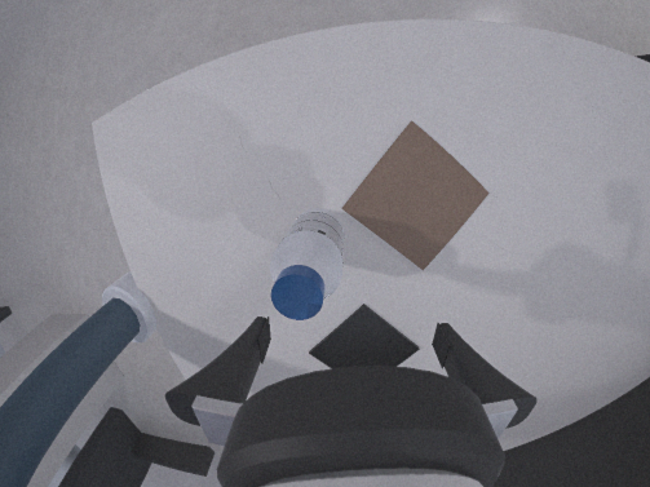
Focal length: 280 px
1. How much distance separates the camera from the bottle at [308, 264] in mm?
167 mm.
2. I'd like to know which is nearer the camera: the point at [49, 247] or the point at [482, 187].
The point at [482, 187].
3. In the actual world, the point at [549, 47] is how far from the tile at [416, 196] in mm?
233 mm.
